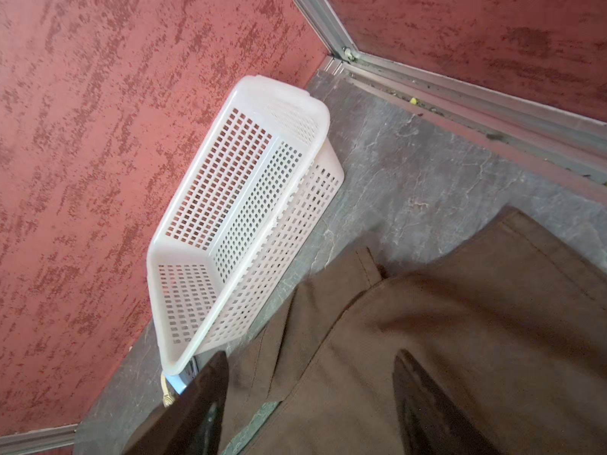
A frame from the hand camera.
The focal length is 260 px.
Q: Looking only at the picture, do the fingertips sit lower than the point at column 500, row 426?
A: no
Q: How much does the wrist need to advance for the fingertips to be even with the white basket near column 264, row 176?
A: approximately 39.4 cm
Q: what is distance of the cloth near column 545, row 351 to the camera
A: approximately 17.9 cm
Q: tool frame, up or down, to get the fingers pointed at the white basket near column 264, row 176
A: down
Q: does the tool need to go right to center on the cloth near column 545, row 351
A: yes
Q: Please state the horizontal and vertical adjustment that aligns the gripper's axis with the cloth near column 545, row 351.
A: right by 16.8 cm; down by 6.9 cm
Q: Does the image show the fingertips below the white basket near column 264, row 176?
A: yes
